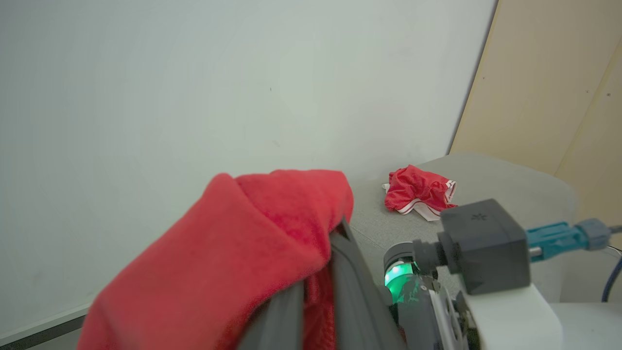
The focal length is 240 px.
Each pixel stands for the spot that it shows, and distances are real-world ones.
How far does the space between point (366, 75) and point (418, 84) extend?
391 millimetres

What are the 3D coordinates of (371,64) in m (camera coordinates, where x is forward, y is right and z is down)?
(0.894, 0.227, -0.460)

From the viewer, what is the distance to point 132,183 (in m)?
0.554

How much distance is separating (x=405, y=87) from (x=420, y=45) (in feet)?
0.603

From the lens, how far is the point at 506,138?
49.26 inches

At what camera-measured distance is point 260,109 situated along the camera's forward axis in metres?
0.688

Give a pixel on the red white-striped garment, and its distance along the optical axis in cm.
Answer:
(420, 194), 57.5 cm

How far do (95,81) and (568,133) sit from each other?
5.674 ft

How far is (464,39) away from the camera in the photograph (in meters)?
1.225

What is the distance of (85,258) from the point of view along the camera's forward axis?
1.795 feet

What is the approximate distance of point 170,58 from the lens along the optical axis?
0.510 m

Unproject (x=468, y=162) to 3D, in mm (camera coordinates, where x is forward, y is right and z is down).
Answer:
(909, 610, -92)

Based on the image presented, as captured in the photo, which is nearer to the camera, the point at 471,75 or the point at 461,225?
the point at 461,225

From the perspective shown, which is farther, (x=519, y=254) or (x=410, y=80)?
(x=410, y=80)

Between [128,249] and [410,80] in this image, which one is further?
[410,80]

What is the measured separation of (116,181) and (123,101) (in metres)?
0.182

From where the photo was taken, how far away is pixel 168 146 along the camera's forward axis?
57.5 cm

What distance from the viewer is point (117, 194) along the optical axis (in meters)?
0.543
